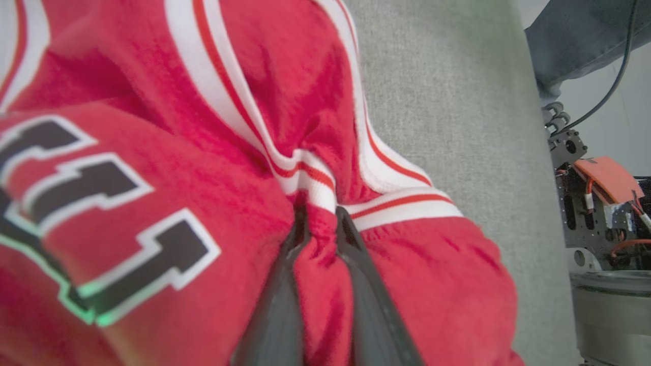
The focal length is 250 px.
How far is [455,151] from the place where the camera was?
0.127m

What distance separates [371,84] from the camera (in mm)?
120

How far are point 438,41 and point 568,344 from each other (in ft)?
0.604

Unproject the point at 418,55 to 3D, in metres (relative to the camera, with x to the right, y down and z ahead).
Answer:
(0.049, -0.062, 0.129)

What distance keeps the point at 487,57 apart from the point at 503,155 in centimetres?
5.8

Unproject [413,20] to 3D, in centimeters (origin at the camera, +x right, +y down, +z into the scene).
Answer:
(4.7, -8.2, 13.1)

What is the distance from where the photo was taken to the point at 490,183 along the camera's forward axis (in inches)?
5.08

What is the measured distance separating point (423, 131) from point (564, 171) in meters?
0.429

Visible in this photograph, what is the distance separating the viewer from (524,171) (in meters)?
0.138

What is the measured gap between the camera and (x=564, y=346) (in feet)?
0.426

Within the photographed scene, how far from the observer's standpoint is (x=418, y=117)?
4.91 inches

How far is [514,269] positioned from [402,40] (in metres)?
0.131

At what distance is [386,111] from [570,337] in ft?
0.544

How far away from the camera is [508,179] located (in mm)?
133

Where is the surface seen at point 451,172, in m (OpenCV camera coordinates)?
(0.063, -0.002, 0.125)

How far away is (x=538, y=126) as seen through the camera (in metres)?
0.150

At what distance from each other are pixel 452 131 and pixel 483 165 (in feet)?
0.079

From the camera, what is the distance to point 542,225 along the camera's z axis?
0.447 feet
